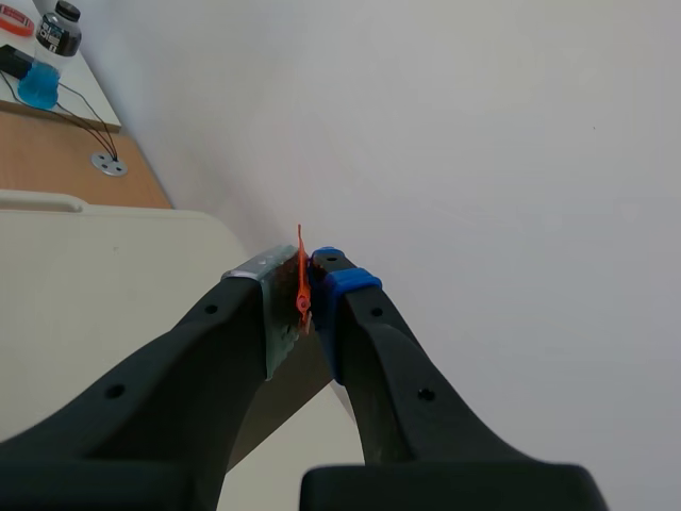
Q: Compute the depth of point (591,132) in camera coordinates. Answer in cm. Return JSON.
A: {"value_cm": 51.2}
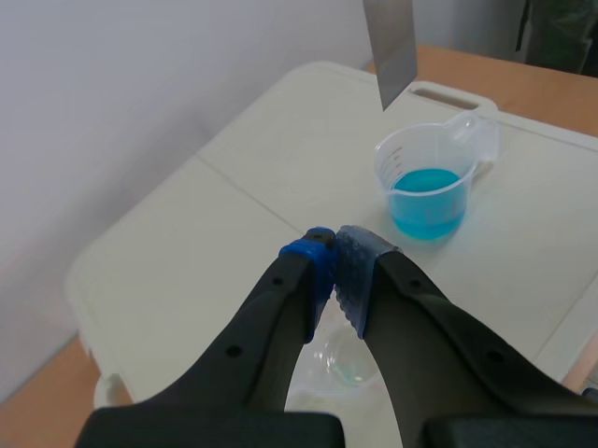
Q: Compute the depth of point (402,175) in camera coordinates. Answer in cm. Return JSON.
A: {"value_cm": 39.5}
